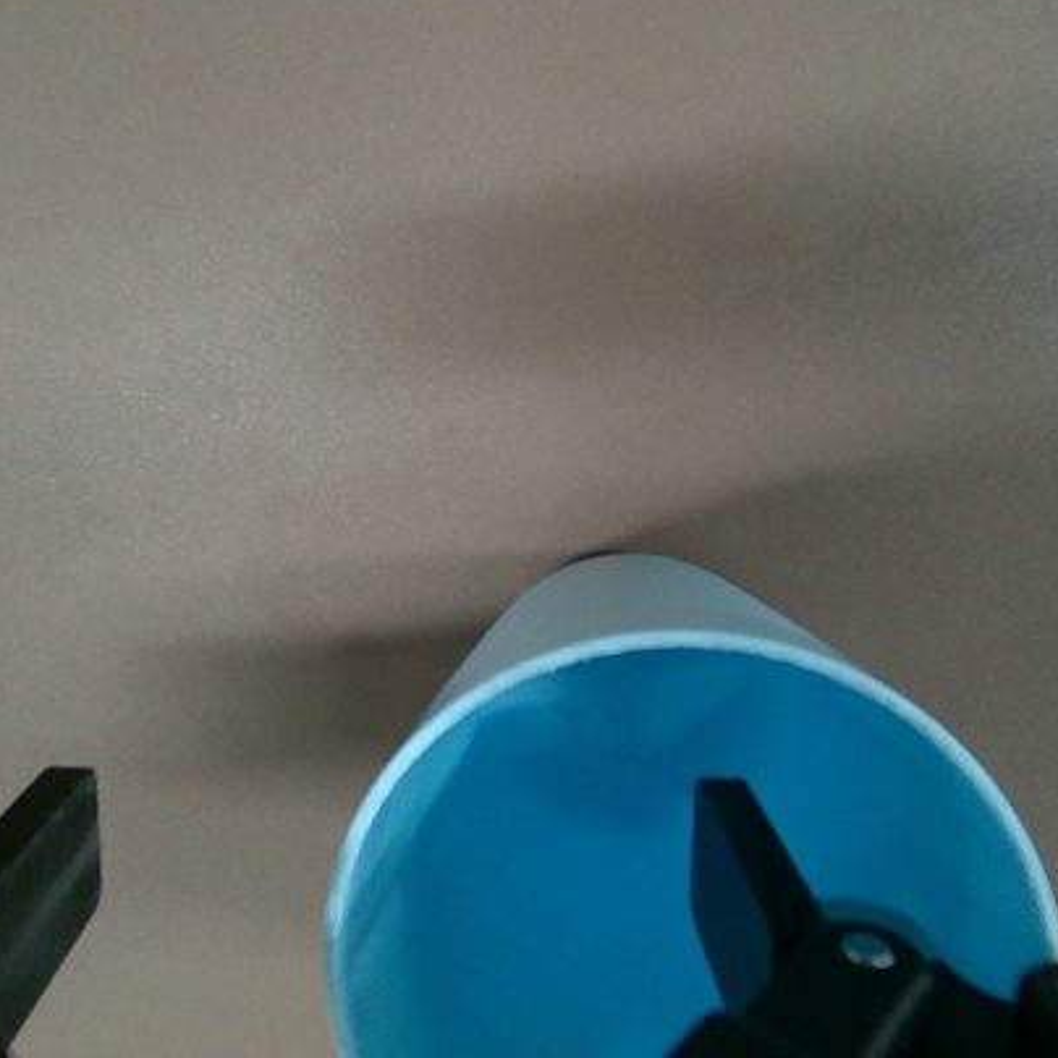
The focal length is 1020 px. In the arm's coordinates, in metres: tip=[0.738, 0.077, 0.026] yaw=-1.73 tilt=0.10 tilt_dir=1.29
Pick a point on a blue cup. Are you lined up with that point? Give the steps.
Blue cup: pixel (509, 920)
Where the gripper would land: (397, 824)
Gap right in the picture ≈ 0.018 m
Gap up in the picture ≈ -0.013 m
Picture right, in the arm's axes = (cos(yaw), sin(yaw)) = (cos(-1.73), sin(-1.73)) = (-0.159, -0.987)
Picture up, in the arm's axes = (-sin(yaw), cos(yaw)) = (0.987, -0.159)
Move = gap right × picture right + gap up × picture up = 0.018 × (-0.159, -0.987) + (-0.013) × (0.987, -0.159) = (-0.016, -0.016) m
Goal = tip + move = (0.738, 0.077) + (-0.016, -0.016) = (0.722, 0.061) m
Length of the move = √((-0.016)² + (-0.016)²) = 0.023 m
Lined up (within 0.02 m)? 0.023 ≥ 0.02, so no
